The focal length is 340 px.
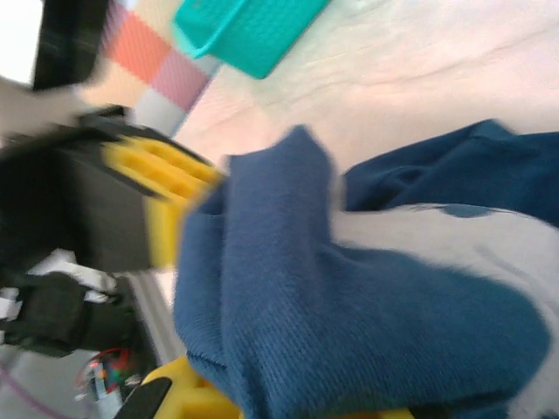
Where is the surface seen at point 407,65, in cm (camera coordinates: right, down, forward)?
(13.0, -14.3, 33.5)

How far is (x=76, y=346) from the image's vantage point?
1.330 feet

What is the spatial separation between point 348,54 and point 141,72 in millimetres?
415

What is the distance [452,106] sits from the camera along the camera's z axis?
0.933 ft

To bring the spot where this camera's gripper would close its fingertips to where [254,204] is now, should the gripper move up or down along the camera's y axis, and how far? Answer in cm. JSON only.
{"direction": "up", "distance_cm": 3.7}

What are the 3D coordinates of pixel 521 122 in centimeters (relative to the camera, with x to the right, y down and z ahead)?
(17.5, -6.3, 24.3)

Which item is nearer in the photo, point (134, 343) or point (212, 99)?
point (134, 343)

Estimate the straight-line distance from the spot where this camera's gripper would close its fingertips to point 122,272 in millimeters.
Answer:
97

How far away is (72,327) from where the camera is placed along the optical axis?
392 mm

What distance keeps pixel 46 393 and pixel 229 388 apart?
624 mm

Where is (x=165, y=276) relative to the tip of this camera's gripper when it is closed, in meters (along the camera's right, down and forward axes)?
(-0.153, 0.055, 0.379)

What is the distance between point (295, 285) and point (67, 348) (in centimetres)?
43.3

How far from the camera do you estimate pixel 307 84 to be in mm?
436

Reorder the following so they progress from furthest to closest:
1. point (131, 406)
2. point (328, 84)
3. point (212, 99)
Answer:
1. point (212, 99)
2. point (328, 84)
3. point (131, 406)

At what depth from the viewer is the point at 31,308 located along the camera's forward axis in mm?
372

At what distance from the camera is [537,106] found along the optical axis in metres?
0.239

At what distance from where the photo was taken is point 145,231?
141 mm

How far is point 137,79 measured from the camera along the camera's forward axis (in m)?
0.636

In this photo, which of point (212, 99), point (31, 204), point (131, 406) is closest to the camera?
point (131, 406)

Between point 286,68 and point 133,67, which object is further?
point 133,67

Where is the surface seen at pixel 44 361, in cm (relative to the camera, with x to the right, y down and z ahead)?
(-37.6, 24.6, 55.2)

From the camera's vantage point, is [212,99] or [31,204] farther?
[212,99]

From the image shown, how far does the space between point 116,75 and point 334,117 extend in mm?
450

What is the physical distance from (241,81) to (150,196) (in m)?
0.473

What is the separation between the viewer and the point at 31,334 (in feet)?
1.191

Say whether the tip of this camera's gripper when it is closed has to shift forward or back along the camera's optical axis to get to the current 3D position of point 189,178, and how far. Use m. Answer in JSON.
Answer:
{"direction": "forward", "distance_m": 0.064}

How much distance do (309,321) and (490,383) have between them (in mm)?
44
